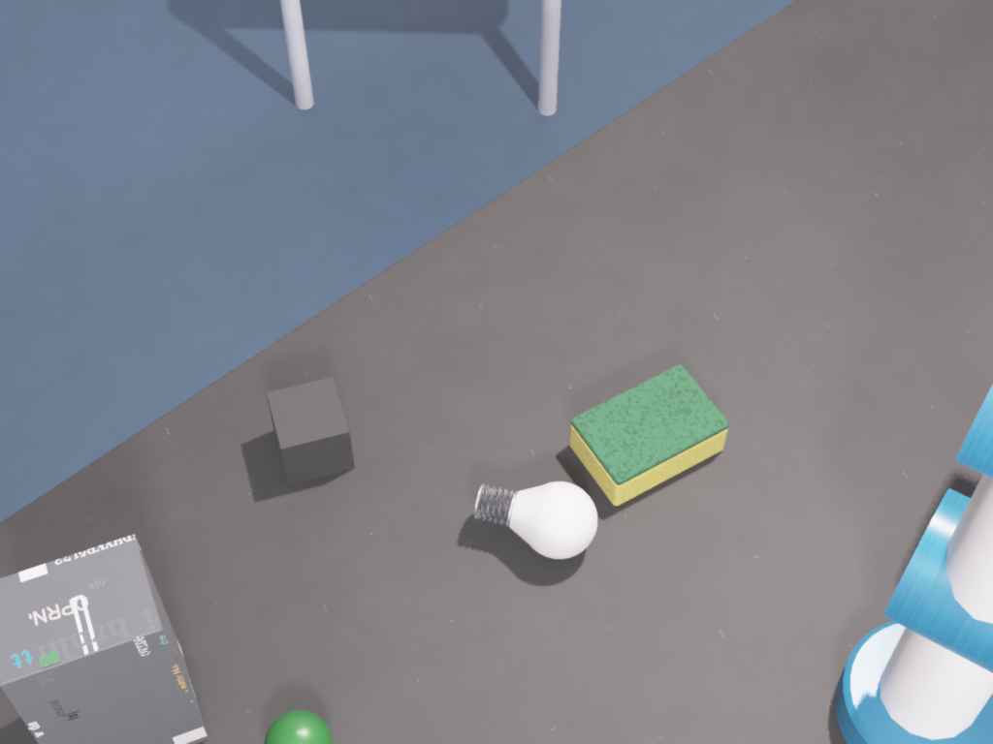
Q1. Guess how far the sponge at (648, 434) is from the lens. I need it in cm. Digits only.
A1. 106.5

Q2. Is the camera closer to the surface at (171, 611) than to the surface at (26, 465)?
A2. yes

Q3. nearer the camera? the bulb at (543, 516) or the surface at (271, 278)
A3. bulb at (543, 516)

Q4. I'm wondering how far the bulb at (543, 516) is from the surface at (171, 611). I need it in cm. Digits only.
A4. 26.1

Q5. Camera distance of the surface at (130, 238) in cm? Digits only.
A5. 221.0

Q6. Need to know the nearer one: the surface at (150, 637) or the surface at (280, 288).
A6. surface at (150, 637)

